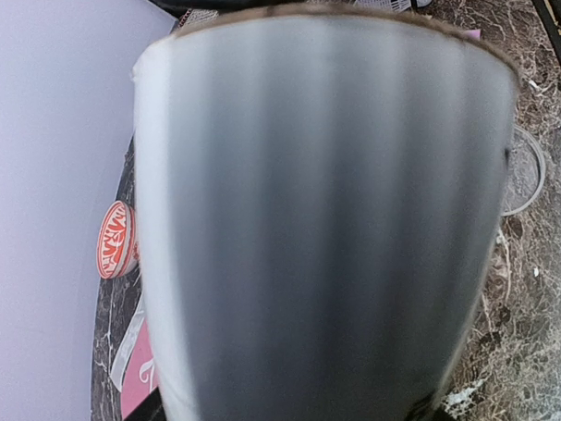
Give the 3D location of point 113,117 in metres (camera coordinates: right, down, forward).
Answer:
(-0.372, -0.206, 0.619)

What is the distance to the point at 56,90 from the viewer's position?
51.3cm

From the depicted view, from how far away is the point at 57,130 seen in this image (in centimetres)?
52.0

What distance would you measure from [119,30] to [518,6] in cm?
79.0

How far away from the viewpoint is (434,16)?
0.756 ft

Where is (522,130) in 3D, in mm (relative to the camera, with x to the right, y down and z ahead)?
(165, -55, 168)

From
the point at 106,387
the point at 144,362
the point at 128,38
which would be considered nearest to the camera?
the point at 144,362

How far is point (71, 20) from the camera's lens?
20.53 inches

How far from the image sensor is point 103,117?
1.971 ft

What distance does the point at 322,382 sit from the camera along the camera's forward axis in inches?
2.05

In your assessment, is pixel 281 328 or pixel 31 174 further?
pixel 31 174

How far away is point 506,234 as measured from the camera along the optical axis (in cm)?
16.4

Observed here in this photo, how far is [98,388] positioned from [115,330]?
0.515ft

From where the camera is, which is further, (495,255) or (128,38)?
(128,38)

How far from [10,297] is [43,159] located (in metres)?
0.275

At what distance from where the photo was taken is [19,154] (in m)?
0.458

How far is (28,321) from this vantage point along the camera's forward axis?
447 millimetres

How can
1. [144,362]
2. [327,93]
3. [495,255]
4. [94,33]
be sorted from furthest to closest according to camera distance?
[94,33], [144,362], [495,255], [327,93]

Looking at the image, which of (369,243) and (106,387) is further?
(106,387)

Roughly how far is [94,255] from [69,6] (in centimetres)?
57.9

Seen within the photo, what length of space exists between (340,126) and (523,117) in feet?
0.676

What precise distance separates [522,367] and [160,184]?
20.9cm

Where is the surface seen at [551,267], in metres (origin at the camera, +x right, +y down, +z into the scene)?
(0.163, 0.034, 0.140)
